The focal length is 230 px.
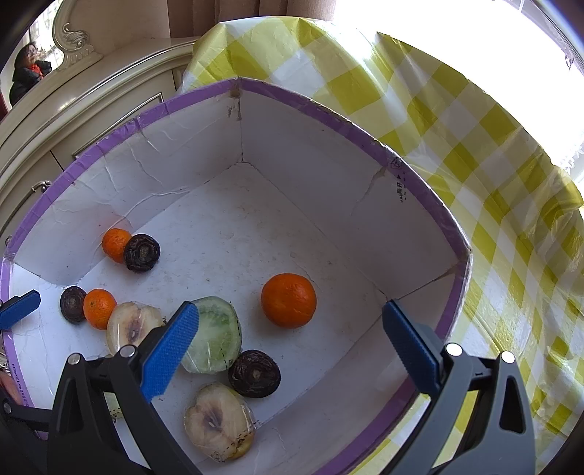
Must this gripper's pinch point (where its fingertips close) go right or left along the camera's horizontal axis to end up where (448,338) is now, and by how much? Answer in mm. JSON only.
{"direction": "right", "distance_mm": 73}

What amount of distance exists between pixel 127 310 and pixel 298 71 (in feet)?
0.982

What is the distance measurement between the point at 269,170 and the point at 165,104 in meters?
0.135

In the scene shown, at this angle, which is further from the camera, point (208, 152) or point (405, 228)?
point (208, 152)

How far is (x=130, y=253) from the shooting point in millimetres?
173

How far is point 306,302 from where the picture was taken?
0.166 metres

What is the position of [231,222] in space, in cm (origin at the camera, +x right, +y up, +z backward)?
(-6.3, 1.9, -23.0)

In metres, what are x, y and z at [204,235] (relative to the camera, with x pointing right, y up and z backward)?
(-0.089, 0.005, -0.221)

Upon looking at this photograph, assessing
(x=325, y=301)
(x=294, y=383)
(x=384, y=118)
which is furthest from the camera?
(x=384, y=118)

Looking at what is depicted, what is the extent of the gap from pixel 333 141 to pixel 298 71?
0.401ft

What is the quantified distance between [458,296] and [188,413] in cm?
20.6

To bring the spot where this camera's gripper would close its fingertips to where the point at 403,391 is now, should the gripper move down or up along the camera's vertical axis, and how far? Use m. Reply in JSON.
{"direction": "down", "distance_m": 0.033}

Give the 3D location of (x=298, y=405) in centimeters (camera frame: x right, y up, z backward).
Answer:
(0.6, -13.5, -14.9)

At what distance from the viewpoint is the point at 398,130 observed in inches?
11.37

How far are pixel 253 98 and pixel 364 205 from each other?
0.140 metres

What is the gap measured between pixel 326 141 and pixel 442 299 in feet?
0.465

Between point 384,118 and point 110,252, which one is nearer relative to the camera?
point 110,252

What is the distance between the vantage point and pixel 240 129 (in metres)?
0.224

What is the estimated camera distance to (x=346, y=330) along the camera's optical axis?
19.0cm

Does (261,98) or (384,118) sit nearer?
(261,98)

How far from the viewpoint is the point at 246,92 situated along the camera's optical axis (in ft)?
0.579

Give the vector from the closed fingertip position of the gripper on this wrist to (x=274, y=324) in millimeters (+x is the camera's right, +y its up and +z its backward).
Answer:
(-14, -31, -45)

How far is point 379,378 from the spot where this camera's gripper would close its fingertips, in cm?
7.0

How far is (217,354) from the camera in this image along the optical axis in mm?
140

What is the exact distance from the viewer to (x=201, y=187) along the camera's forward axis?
0.813 ft

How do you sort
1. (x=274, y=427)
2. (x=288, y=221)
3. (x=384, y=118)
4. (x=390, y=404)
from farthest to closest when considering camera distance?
(x=384, y=118) → (x=288, y=221) → (x=274, y=427) → (x=390, y=404)

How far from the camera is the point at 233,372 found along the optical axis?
0.143 meters
